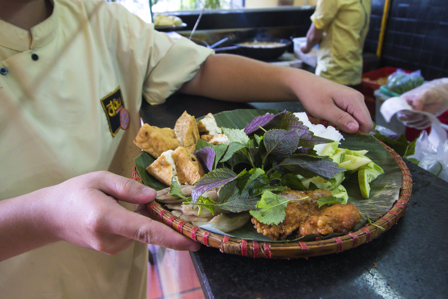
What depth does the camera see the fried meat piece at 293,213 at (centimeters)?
46.9 cm
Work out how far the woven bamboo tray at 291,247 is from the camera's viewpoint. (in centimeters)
40.7 cm
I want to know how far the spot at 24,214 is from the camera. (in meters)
0.504 m
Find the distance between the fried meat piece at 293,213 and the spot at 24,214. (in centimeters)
40.5 cm
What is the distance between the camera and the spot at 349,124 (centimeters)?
68.3 cm
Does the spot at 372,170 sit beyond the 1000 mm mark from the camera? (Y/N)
N
